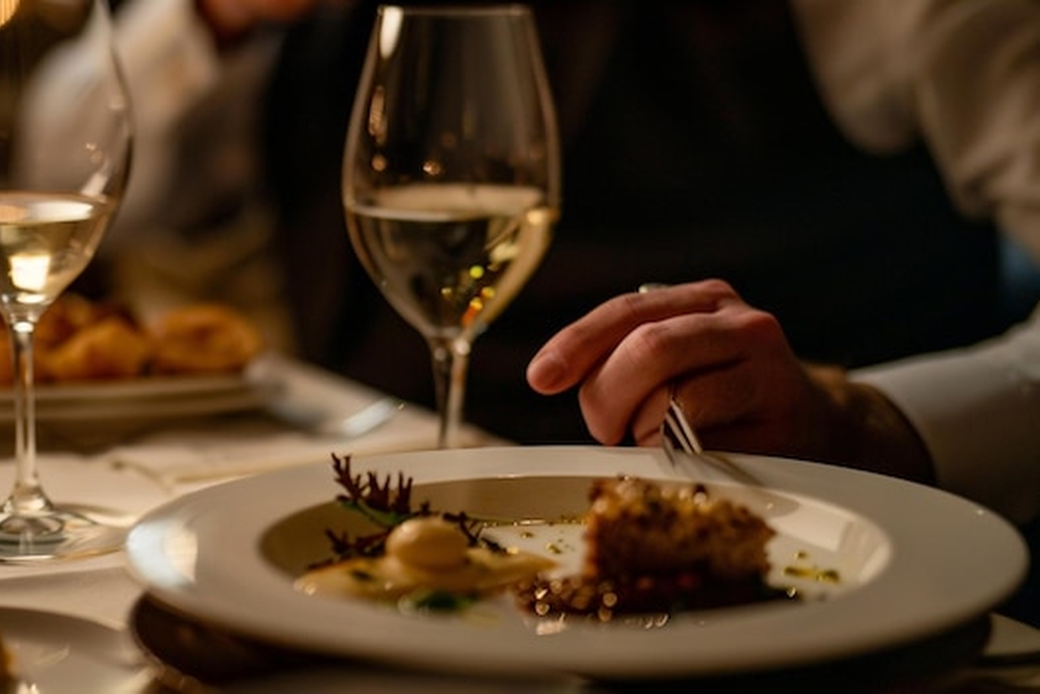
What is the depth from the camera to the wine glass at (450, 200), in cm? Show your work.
Edges: (445, 8), (445, 448)
Actual size parallel to the image plane ≈ 15.7 cm
Size in the image = 448 − 8 = 440 px
Focal length ≈ 2910 px
Depth = focal length × actual size / size in the image = 2910 × 15.7 / 440 = 103.8 cm
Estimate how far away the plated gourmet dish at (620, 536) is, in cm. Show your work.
Edges: (325, 530), (769, 561)
Actual size parallel to the image plane ≈ 12.6 cm
Size in the image = √((769 − 325)² + (561 − 530)²) = 445 px
Depth = focal length × actual size / size in the image = 2910 × 12.6 / 445 = 82.4 cm
